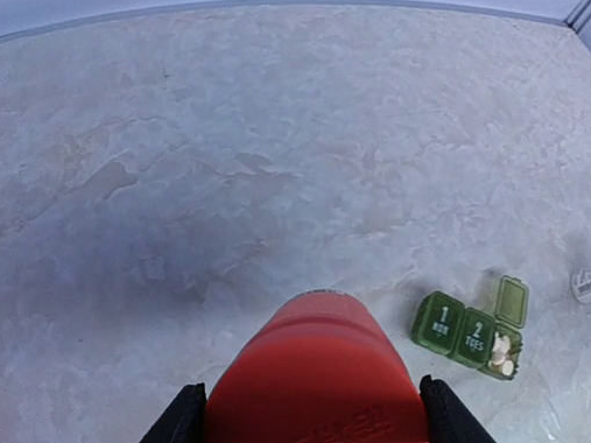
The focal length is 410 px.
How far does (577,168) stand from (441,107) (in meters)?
0.197

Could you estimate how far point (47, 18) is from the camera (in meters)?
0.359

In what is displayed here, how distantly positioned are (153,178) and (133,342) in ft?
0.397

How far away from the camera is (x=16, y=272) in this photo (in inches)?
9.60

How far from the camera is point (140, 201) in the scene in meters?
0.287

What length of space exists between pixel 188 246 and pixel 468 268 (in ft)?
0.724

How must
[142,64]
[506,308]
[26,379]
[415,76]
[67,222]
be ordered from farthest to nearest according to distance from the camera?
[415,76] → [142,64] → [506,308] → [67,222] → [26,379]

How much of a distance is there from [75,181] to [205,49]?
6.94 inches

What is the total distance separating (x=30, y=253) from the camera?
252 millimetres

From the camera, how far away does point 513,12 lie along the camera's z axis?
566mm

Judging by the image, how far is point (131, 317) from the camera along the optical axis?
251mm

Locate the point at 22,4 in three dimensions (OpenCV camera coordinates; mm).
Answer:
(-296, -227, 330)

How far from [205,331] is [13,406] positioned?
0.474ft

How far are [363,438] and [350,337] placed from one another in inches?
0.90

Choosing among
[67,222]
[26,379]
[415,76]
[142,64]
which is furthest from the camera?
[415,76]

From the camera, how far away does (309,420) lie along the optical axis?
8.1 cm

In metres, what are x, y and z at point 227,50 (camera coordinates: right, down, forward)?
(-0.066, -0.163, 0.368)

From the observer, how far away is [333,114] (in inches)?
14.14

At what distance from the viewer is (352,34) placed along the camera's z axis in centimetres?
41.7

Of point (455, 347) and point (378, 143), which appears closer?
point (455, 347)

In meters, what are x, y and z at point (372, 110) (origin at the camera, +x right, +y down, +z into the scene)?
(0.072, -0.104, 0.371)

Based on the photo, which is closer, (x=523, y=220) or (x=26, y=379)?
(x=26, y=379)
